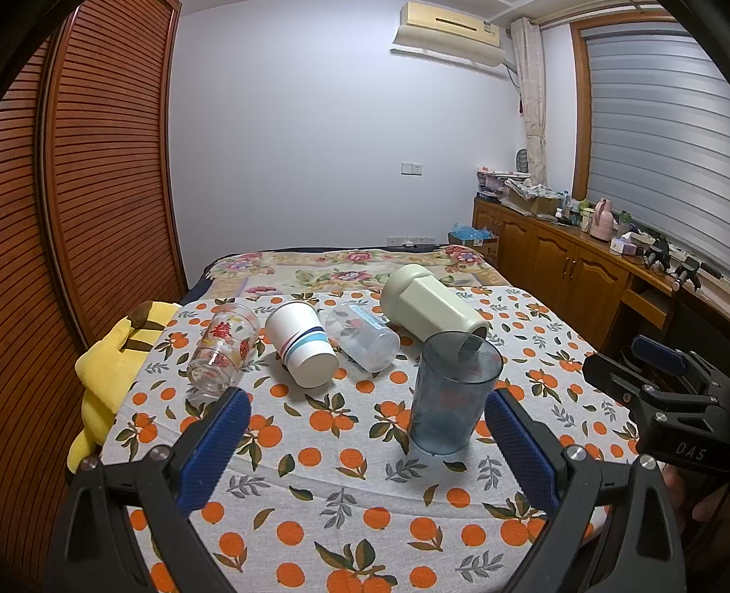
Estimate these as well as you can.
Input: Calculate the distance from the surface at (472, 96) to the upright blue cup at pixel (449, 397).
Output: 2.61 m
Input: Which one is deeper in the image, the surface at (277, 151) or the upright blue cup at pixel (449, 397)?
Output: The surface at (277, 151)
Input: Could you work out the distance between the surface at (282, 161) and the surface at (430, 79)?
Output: 1.35 m
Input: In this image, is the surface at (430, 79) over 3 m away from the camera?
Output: No
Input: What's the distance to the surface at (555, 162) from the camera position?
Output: 1.76 m
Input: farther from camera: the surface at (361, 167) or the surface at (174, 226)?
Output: The surface at (361, 167)
